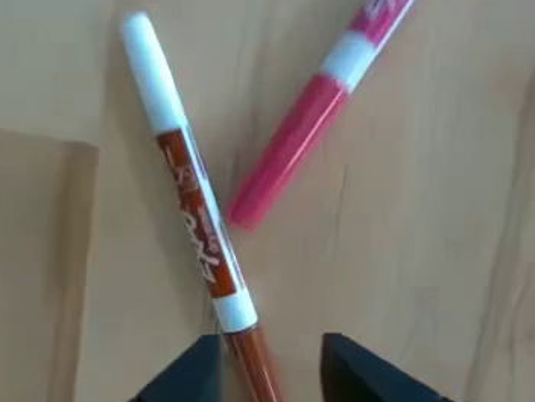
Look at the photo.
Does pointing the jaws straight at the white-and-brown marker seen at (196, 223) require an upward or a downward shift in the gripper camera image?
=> Up
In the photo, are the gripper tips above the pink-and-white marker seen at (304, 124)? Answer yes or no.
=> No
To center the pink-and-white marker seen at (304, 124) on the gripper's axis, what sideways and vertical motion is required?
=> Right by 0.009 m, up by 0.045 m
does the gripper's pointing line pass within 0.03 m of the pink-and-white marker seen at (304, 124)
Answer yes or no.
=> No
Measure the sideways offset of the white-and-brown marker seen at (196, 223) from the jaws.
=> Left by 0.020 m
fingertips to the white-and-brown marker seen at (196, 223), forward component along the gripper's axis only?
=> 0.037 m
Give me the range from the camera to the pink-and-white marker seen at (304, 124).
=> 0.133 m
